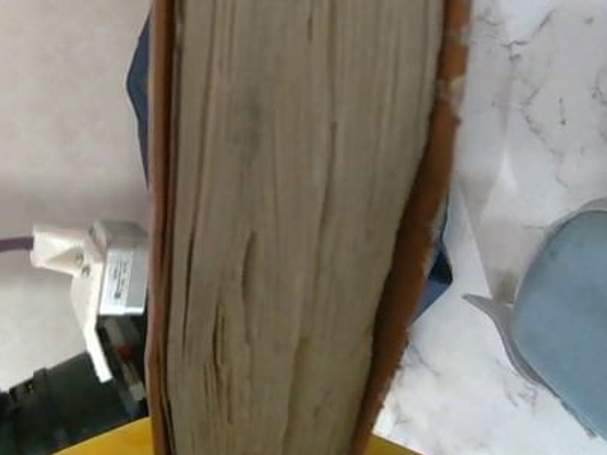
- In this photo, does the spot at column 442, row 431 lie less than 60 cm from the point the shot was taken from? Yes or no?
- yes
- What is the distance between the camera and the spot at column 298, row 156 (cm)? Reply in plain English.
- The spot at column 298, row 156 appears at a camera distance of 5.0 cm.
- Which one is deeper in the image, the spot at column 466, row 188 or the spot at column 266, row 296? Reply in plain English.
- Given the spot at column 266, row 296 and the spot at column 466, row 188, the farther one from the lens is the spot at column 466, row 188.
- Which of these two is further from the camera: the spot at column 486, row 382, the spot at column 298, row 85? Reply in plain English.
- When the spot at column 486, row 382 and the spot at column 298, row 85 are compared by camera distance, the farther is the spot at column 486, row 382.
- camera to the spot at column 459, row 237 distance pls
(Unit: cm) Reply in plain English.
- Looking through the camera, the spot at column 459, row 237 is about 33.7 cm away.
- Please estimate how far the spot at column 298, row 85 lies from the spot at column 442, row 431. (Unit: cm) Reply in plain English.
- distance from the spot at column 298, row 85 to the spot at column 442, row 431 is roughly 33.0 cm
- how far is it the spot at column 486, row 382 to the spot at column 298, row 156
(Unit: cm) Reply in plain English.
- In the real scene, the spot at column 486, row 382 and the spot at column 298, row 156 are separated by 29.8 cm, point to point.
